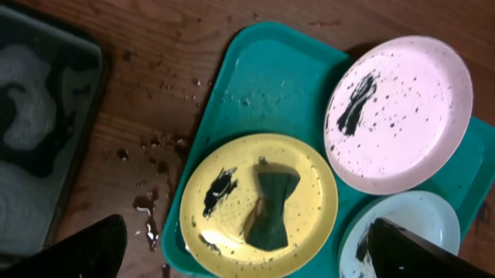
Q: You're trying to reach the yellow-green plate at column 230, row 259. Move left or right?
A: Hmm, left.
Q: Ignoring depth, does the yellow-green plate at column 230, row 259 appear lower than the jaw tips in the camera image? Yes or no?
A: Yes.
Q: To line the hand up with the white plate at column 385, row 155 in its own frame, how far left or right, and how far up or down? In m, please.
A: Go 0.175 meters right and 0.086 meters down.
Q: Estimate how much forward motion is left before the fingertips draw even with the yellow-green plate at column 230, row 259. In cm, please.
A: Estimated 14.7 centimeters.
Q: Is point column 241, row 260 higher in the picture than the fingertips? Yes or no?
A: No.
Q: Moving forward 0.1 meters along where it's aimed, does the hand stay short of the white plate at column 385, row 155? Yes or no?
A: yes
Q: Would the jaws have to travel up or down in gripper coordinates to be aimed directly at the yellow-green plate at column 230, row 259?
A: Move down.
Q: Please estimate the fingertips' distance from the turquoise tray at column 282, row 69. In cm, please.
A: Around 22.0 centimeters to the turquoise tray at column 282, row 69.
